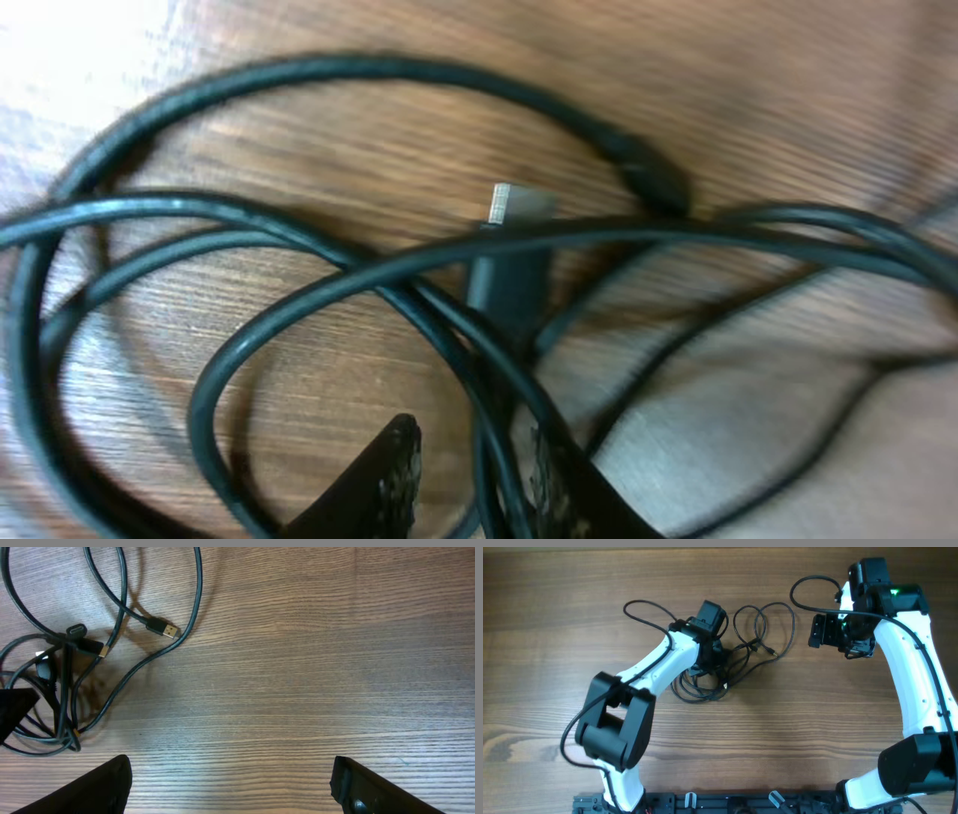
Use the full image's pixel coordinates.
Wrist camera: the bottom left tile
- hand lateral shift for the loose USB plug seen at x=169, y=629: Left by 0.073 metres.
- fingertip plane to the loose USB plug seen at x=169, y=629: 0.192 metres.
